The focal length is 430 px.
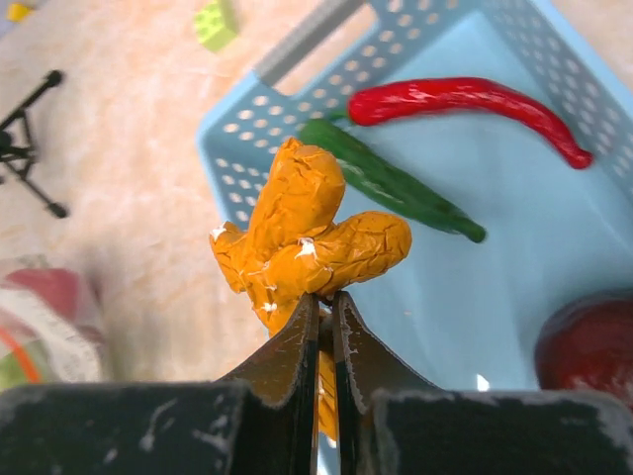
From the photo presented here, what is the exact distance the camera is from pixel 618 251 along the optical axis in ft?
0.742

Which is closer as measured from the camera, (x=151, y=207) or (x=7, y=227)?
(x=151, y=207)

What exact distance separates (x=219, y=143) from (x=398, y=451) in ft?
0.974

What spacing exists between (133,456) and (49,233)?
2.010 ft

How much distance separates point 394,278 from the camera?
29.6 centimetres

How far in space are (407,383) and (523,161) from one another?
0.748ft

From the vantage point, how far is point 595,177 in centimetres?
23.6

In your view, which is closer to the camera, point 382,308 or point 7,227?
point 382,308

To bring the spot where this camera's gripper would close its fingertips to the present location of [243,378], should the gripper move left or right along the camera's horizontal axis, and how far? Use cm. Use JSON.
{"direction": "left", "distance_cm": 1.7}

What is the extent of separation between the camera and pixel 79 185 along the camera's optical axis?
1.736 feet

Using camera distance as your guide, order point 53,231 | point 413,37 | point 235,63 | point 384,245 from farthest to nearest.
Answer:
point 53,231 > point 235,63 > point 413,37 > point 384,245

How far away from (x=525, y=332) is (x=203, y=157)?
234 millimetres

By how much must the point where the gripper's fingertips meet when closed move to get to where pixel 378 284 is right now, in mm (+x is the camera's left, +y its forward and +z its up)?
(-40, 154, -12)

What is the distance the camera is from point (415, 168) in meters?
0.296

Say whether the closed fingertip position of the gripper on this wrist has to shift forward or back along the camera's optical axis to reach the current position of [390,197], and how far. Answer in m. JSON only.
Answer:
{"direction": "forward", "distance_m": 0.138}

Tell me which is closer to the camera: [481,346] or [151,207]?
[481,346]

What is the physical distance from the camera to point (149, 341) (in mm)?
428

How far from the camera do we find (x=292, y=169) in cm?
13.0

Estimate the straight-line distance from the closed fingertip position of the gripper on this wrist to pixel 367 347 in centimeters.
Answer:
5.7

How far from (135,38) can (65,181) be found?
19.6 centimetres

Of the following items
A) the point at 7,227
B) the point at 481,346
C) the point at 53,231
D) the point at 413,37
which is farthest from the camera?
the point at 7,227

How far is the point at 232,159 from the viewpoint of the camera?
1.026 feet

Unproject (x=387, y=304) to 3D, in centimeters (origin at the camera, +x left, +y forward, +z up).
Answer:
(-5.0, 29.7, -4.7)

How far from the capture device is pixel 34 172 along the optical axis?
1.946 feet

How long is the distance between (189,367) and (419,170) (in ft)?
0.885

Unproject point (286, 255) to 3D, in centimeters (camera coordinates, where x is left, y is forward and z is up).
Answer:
(0.9, 13.8, -0.6)

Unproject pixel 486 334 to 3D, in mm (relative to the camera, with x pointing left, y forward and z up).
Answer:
(-106, 259, -61)
